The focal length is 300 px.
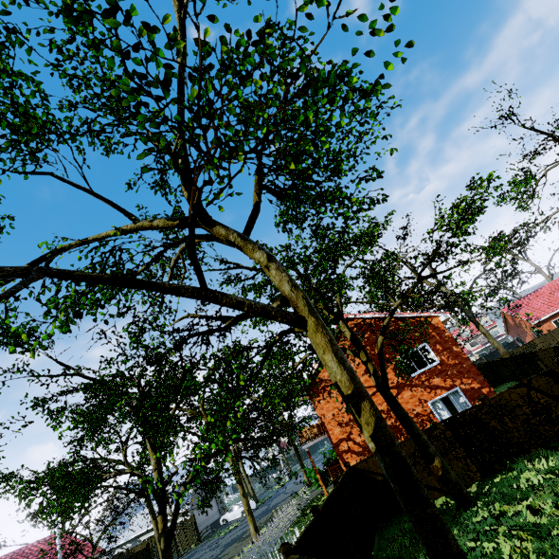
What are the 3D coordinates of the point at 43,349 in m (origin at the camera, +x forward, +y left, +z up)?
(5.07, 4.00, -1.19)

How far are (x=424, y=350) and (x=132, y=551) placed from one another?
131ft

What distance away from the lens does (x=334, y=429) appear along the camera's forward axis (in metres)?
19.7

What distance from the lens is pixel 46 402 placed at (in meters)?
12.0

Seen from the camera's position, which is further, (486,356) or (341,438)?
(486,356)

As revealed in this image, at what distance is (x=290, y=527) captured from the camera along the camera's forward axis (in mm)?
19828

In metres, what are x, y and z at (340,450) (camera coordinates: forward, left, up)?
(19.26, -3.90, -10.91)

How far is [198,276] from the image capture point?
583 cm

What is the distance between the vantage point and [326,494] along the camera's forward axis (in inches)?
847

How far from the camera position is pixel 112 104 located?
7.29m

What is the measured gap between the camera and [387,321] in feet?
43.6

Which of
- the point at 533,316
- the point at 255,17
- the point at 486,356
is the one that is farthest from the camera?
the point at 486,356

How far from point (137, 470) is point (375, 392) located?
14.8m

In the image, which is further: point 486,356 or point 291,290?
point 486,356

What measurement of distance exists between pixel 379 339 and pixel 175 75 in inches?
476

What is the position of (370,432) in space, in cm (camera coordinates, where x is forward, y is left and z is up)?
(512, -155, -259)

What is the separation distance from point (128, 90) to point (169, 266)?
9.43 m

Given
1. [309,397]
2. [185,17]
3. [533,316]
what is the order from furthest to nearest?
[533,316] > [309,397] > [185,17]

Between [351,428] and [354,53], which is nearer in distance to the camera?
[354,53]

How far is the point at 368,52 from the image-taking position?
405 cm

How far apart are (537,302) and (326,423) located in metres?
37.1

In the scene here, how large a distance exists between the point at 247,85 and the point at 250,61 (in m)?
1.27

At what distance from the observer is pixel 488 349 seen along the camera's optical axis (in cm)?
6862
